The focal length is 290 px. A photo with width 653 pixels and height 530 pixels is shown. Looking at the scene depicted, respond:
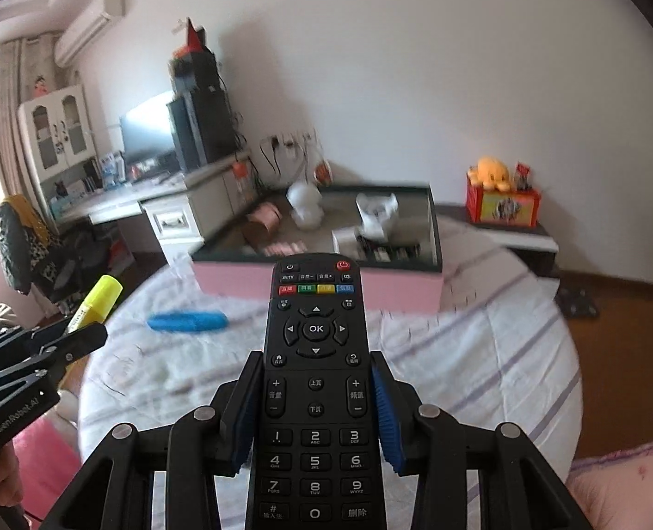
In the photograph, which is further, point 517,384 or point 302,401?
point 517,384

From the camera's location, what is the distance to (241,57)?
1.128 m

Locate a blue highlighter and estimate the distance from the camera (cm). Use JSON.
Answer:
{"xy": [188, 321], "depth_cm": 27.3}

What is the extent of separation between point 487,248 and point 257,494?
0.383m

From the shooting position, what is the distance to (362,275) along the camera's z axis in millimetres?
260

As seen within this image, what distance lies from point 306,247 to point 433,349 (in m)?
0.229

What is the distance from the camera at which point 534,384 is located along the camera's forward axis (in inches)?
6.71

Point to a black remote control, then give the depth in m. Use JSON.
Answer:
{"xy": [315, 401], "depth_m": 0.093}

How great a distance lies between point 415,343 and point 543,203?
1.434 m

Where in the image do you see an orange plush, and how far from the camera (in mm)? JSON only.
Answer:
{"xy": [493, 173], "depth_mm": 989}

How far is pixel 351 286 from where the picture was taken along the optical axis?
0.437 feet

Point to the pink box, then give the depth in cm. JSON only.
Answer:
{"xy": [404, 289], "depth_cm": 25.4}

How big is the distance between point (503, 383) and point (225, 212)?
128.0 centimetres

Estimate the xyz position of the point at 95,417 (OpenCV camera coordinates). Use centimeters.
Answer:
(-22.3, 14.2, 17.8)

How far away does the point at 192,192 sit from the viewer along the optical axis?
3.379 feet

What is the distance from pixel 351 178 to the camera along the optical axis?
1.371 m

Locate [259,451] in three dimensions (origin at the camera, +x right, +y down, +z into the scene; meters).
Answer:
(-0.022, 0.062, 0.078)

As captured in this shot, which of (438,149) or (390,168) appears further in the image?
(390,168)

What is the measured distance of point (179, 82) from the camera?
980 mm

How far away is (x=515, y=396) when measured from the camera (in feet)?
0.548

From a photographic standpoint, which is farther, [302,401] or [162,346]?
[162,346]
